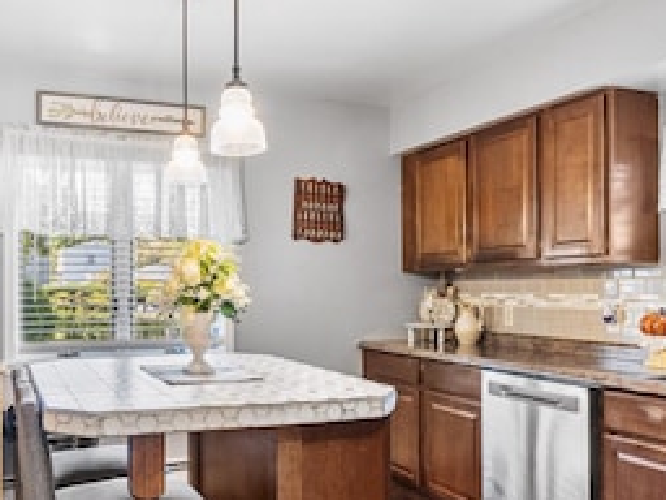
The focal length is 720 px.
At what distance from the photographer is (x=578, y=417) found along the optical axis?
9.91 ft

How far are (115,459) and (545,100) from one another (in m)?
2.61

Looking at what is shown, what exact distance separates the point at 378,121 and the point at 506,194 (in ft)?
4.23

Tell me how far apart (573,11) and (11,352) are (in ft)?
10.8

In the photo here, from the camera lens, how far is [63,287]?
3.94 metres

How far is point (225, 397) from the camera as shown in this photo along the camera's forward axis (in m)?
1.99

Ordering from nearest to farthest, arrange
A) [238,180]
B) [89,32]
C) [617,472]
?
1. [617,472]
2. [89,32]
3. [238,180]

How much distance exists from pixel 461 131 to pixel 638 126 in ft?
3.34

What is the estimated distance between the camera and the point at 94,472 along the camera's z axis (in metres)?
2.35

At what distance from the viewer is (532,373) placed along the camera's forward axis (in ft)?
10.7

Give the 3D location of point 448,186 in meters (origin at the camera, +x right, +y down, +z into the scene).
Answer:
(0.67, -0.38, 4.51)

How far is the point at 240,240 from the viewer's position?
14.6ft

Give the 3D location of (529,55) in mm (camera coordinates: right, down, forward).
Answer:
(944, -955, 3767)

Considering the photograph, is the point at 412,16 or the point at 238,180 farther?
the point at 238,180

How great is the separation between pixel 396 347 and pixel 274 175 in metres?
1.33

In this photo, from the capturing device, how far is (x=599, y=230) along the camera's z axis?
3.47 m

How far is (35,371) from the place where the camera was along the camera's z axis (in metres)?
2.56

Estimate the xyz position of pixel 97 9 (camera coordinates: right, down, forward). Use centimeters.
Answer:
(-107, -108, 315)

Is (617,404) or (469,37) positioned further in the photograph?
(469,37)

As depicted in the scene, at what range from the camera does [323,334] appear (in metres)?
4.73

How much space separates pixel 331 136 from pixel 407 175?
0.58 m

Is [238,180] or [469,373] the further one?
[238,180]

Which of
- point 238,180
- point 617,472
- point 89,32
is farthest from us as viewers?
point 238,180
